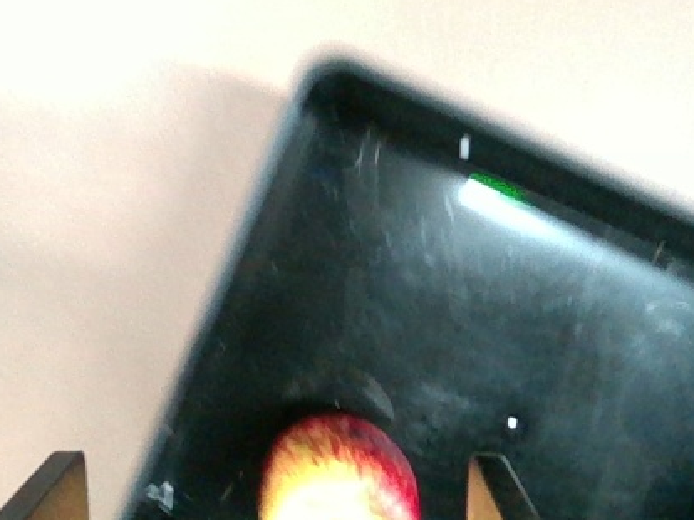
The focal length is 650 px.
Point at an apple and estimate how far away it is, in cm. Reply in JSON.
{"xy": [337, 509], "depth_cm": 26.1}
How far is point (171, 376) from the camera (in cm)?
32.3
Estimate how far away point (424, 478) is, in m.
0.33
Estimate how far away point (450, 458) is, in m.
0.33
